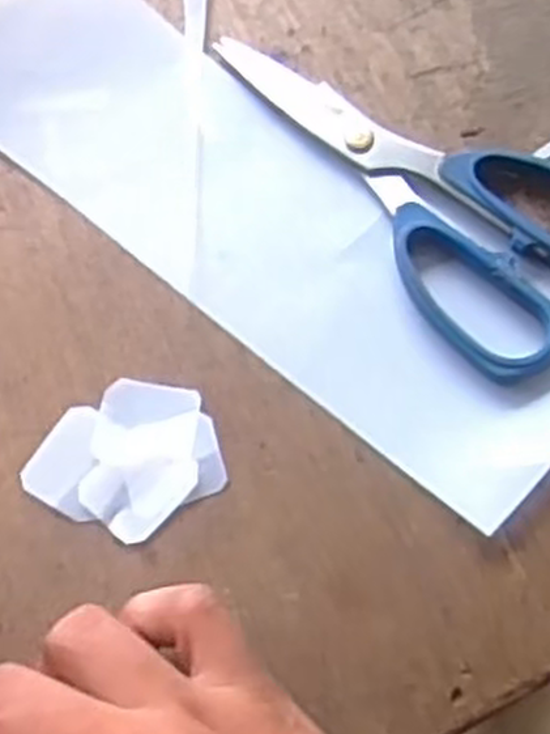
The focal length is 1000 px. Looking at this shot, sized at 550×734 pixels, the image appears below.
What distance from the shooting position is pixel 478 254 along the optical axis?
349 millimetres

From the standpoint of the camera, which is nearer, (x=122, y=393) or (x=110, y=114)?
(x=122, y=393)

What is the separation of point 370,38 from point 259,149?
0.071m

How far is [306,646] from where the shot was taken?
31.8 centimetres

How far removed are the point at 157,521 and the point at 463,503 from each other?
0.099 m

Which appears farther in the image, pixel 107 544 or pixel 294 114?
pixel 294 114

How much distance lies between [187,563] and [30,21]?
0.223 meters

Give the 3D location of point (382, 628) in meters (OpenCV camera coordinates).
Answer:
(0.034, 0.081, 0.320)

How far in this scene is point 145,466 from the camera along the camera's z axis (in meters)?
0.338

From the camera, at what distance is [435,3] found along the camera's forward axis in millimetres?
401

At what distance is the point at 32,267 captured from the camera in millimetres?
369

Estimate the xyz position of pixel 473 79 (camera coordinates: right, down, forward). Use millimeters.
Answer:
(80, -116, 389)

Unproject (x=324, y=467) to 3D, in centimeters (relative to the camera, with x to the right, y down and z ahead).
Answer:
(1.7, 3.3, 33.8)

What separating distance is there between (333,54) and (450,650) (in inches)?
9.09

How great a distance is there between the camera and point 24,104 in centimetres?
38.8

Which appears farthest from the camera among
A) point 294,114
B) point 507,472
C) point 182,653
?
point 294,114

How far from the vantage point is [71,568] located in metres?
0.332

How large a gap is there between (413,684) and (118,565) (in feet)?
0.328

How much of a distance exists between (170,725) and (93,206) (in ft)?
0.620

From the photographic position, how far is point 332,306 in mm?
356

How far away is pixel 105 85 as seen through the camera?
1.282ft

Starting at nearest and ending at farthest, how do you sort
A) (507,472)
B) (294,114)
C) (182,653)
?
(182,653) < (507,472) < (294,114)

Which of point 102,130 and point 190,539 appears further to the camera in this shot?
point 102,130
